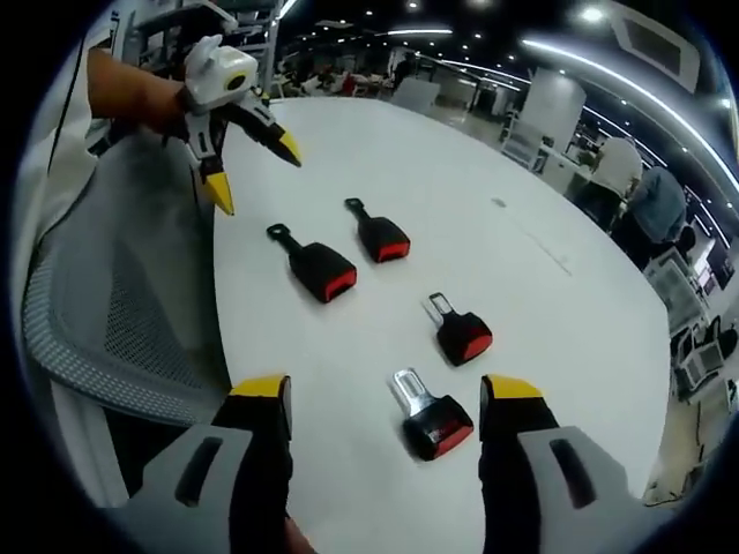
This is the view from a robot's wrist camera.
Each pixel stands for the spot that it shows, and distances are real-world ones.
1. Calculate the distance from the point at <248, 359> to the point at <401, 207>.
about 14.8 inches
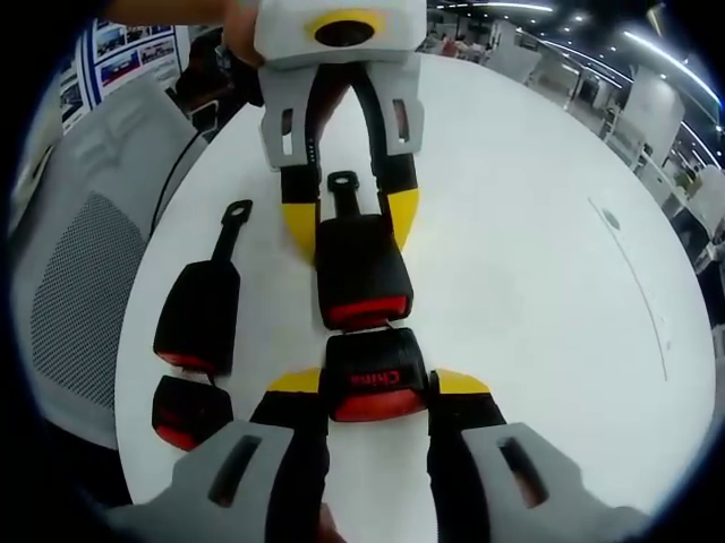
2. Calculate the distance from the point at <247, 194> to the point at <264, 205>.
about 1.4 inches
